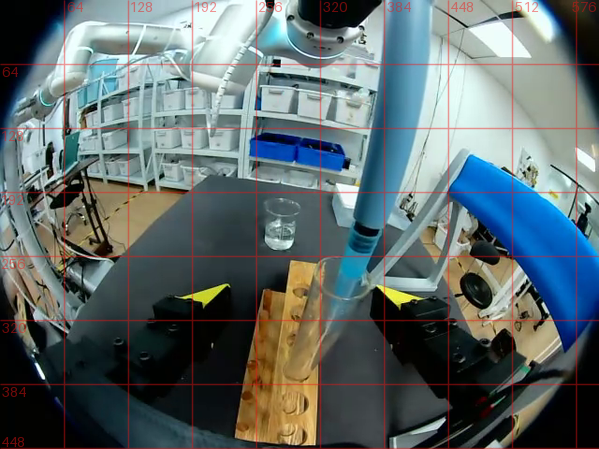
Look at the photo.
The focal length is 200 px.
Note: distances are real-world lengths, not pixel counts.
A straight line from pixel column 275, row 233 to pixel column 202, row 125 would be 2.3 meters long.
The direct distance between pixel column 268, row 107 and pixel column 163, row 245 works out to 1.5 meters.
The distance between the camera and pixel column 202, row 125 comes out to 2.0 meters.
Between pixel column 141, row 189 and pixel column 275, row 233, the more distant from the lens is pixel column 141, row 189.
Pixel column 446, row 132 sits 1.9 meters from the camera.
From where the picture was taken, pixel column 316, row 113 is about 1.5 meters away.
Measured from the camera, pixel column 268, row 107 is 1.5 meters away.
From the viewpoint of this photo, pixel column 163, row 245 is 0.3 meters away.
